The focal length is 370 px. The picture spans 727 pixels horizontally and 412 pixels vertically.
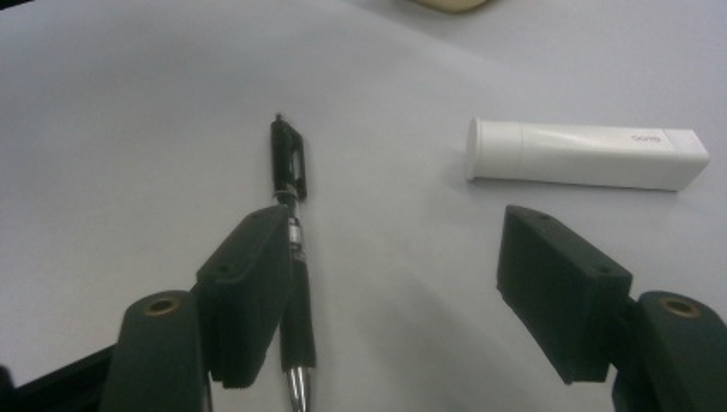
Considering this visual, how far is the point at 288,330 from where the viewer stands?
4.79 inches

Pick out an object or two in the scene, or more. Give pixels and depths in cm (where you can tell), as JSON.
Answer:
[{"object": "black pen", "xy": [290, 213]}, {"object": "short white tube", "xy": [583, 155], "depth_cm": 14.9}]

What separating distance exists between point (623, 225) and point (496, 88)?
4.02 inches

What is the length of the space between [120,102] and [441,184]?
0.205 meters

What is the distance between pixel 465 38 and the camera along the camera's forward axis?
24.9 centimetres

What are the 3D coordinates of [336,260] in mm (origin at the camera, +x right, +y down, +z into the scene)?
(-10, 22, 148)

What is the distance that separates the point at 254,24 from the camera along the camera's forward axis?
0.936ft

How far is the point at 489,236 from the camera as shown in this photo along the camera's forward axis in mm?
150

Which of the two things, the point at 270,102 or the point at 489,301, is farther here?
the point at 270,102

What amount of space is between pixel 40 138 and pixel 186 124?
8.7 cm

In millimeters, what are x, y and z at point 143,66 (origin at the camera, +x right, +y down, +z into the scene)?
(-153, -97, 258)

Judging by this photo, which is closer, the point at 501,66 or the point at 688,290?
the point at 688,290

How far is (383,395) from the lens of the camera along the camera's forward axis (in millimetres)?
117

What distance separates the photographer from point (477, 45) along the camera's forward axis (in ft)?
0.795

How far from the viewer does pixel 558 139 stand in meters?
0.149

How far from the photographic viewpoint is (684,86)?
200 mm

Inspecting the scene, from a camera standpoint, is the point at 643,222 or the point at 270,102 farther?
the point at 270,102

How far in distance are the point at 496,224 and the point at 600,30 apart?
182 millimetres
